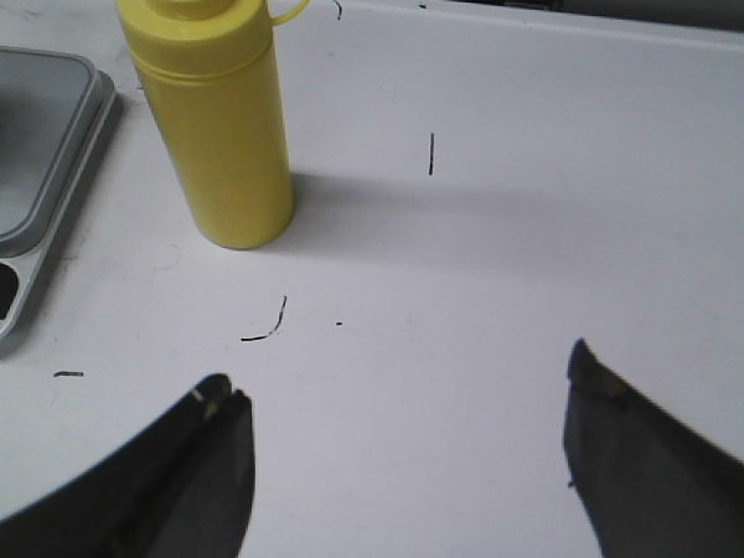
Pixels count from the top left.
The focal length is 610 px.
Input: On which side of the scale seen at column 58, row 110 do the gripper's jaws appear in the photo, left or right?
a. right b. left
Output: a
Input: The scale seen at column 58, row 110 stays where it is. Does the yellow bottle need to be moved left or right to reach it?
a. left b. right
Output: a
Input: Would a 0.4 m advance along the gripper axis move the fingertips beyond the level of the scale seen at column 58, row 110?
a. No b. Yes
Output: b
